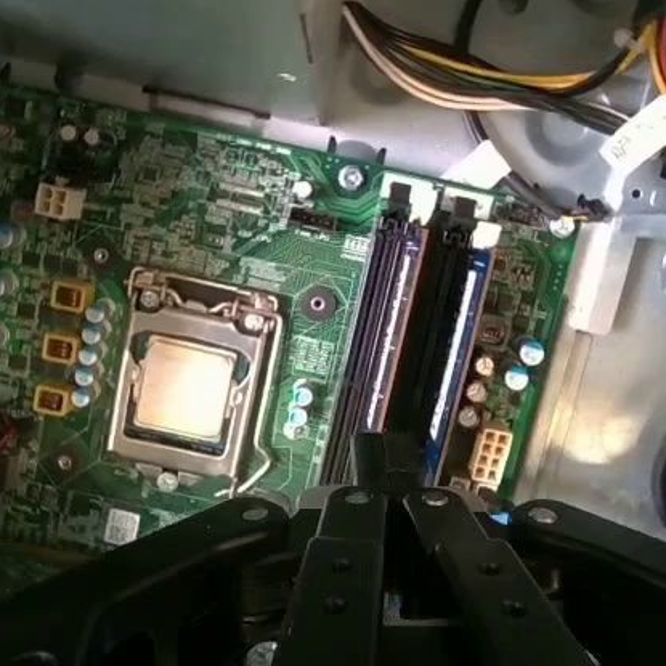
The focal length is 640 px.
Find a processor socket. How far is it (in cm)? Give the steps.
Position in the image: (201, 344)
Edges: (174, 469), (210, 281)
Size in pixels = √((210 - 174)² + (469 - 281)²) = 191 px
Real size ≈ 6.6 cm
Depth = focal length · real size / size in pixels = 640 · 6.6 / 191 = 22.1 cm
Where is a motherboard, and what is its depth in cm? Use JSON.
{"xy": [151, 313], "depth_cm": 21.2}
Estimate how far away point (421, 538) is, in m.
0.105
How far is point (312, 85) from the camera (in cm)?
14.5
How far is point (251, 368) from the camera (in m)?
0.212
